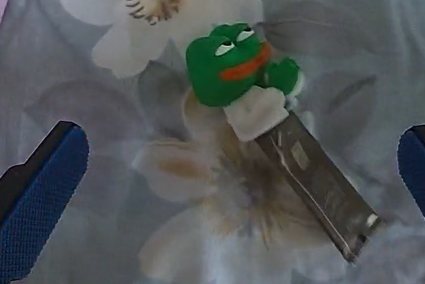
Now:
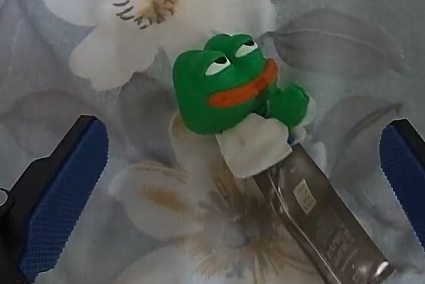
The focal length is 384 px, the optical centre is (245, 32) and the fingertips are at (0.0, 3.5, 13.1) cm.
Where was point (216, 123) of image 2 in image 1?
[225, 94]
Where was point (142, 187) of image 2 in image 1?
[160, 161]
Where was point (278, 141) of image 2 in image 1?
[276, 106]
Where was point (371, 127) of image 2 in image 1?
[350, 99]
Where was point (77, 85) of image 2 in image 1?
[99, 75]
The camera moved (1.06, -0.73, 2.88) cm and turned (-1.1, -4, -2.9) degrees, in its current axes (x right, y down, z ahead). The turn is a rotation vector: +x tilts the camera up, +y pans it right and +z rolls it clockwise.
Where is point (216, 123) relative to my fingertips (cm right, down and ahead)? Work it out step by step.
In image 1: (225, 94)
Lens distortion: small
With the camera's turn undone = (225, 94) rotated by (1.1, 4, 2.9) degrees = (249, 86)
Shift in y = 86 - 123 = -37 px
Pixels from centre = 86 - 32 = 54 px
Depth = (focal length * move down - pixels from centre * move ahead) / shift = (384 * (-0.73) - 54 * 2.88) / (-37) = (-280.32 - 155.52) / (-37) = -435.84 / (-37) = 11.8 cm
Right of the camera = (x - centre x) * depth / focal length = (216 - 245) * 11.8 / 384 = -0.9 cm
Down from the camera = (y - centre y) * depth / focal length = (123 - 32) * 11.8 / 384 = 2.8 cm
Offset = (right, down, depth) - fingertips = (-0.9, 2.8, 11.8) - (0.0, 3.5, 13.1) = (-0.9, -0.7, -1.3) cm
Would closing now pinch that exact spot? yes
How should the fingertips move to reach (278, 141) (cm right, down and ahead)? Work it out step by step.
In image 1: (276, 106)
Lens distortion: small
With the camera's turn undone = (276, 106) rotated by (1.1, 4, 2.9) degrees = (299, 101)
Shift in y = 101 - 141 = -40 px
Pixels from centre = 101 - 32 = 69 px
Depth = (focal length * move down - pixels from centre * move ahead) / shift = (384 * (-0.73) - 69 * 2.88) / (-40) = (-280.32 - 198.72) / (-40) = -479.04 / (-40) = 12.0 cm
Right of the camera = (x - centre x) * depth / focal length = (278 - 245) * 12.0 / 384 = 1.0 cm
Down from the camera = (y - centre y) * depth / focal length = (141 - 32) * 12.0 / 384 = 3.4 cm
Offset = (right, down, depth) - fingertips = (1.0, 3.4, 12.0) - (0.0, 3.5, 13.1) = (1.0, -0.1, -1.1) cm
Would closing now pinch that exact spot? yes
